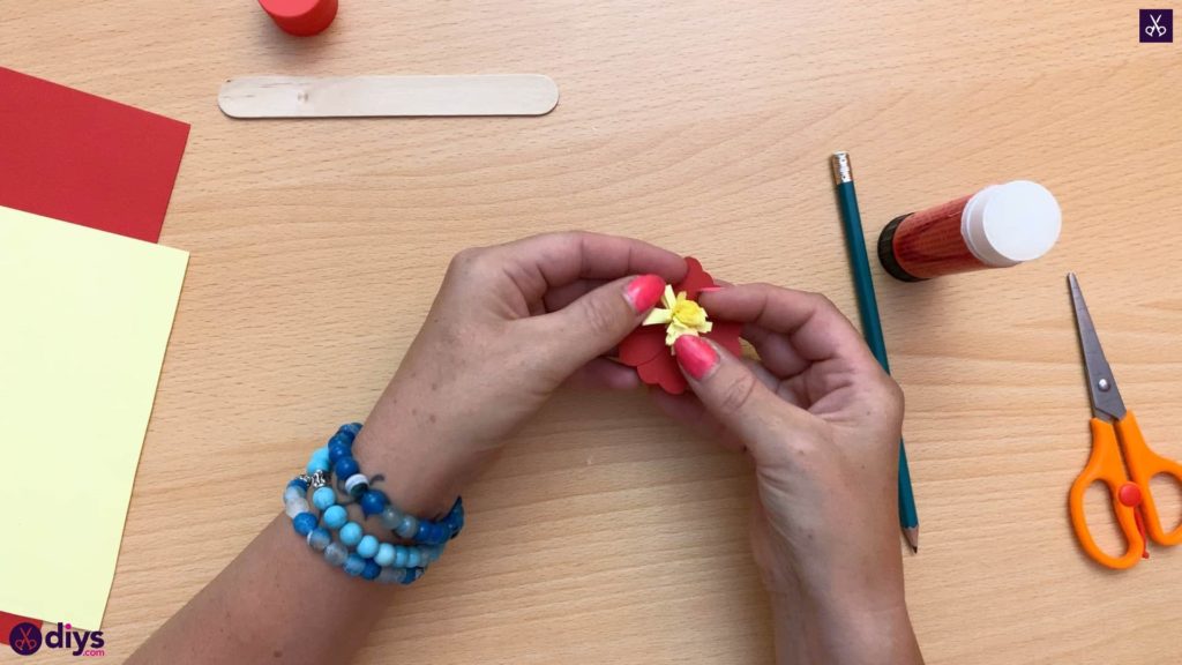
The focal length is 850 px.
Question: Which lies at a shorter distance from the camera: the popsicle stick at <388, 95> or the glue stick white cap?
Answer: glue stick white cap

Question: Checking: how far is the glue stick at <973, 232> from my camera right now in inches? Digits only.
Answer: 13.1

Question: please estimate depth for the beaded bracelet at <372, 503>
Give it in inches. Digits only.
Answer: 12.3

